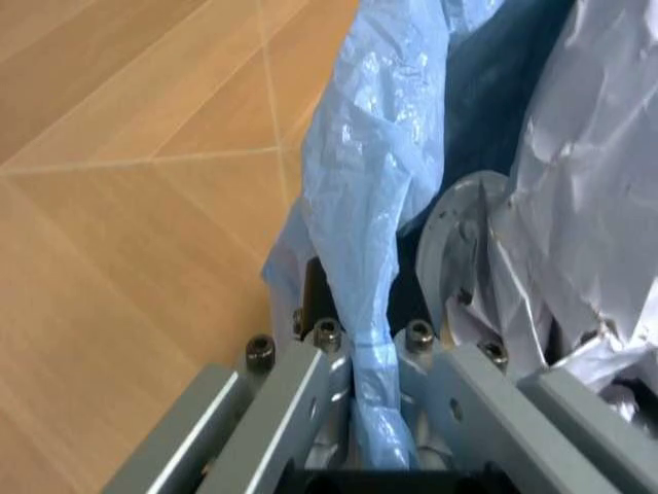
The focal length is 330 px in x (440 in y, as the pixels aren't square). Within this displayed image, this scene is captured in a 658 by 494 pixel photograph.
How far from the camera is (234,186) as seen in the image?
1.799 ft

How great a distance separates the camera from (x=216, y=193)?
0.537m

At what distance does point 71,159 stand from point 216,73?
0.264m

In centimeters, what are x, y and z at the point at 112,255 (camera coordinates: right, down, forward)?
(-30.7, 0.7, 47.6)

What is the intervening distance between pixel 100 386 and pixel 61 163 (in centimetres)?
28.1

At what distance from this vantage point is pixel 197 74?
62.3 cm

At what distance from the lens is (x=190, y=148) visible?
22.12 inches

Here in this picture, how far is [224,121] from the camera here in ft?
1.949

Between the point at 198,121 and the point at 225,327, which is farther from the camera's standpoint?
the point at 198,121

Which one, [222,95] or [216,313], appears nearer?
[216,313]

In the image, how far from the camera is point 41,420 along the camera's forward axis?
394 mm

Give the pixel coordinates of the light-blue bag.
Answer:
(365, 256)

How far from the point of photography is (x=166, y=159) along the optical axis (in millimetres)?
548

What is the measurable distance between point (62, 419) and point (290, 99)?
504mm

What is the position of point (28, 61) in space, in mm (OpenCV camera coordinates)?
(-516, -244, 573)

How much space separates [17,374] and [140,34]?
484 mm

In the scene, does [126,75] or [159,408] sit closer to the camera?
[159,408]

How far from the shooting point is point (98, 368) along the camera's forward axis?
1.392ft
